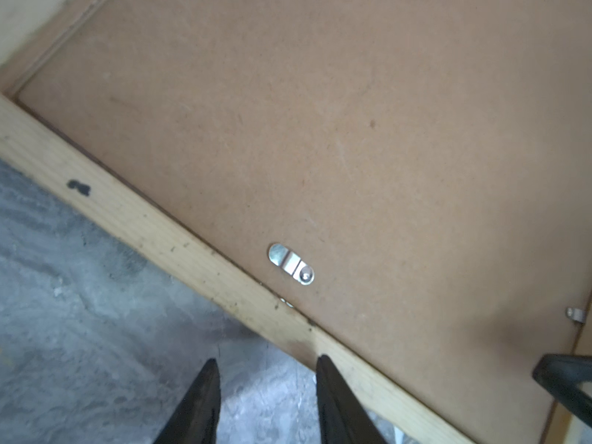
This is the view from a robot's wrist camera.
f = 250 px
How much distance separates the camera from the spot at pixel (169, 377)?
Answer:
Approximately 94 mm.
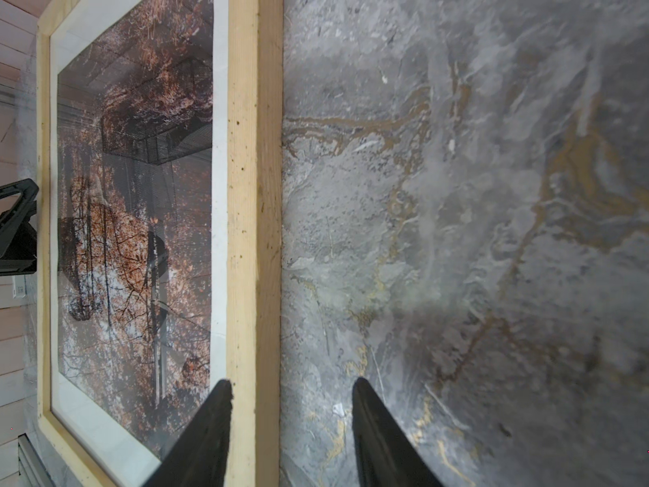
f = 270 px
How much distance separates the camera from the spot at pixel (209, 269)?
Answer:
Approximately 152 mm.
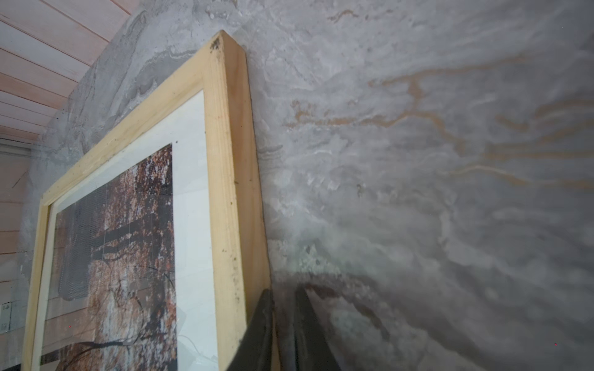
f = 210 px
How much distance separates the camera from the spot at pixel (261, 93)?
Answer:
Approximately 126 mm.
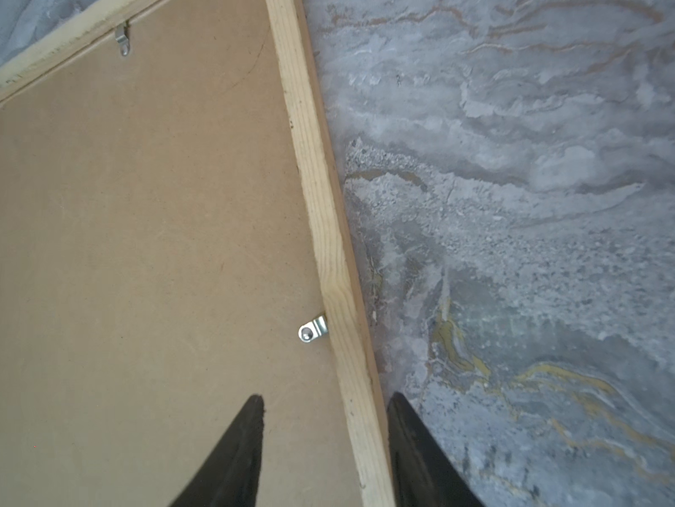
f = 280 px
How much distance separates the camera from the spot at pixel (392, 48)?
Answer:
Approximately 141 mm.
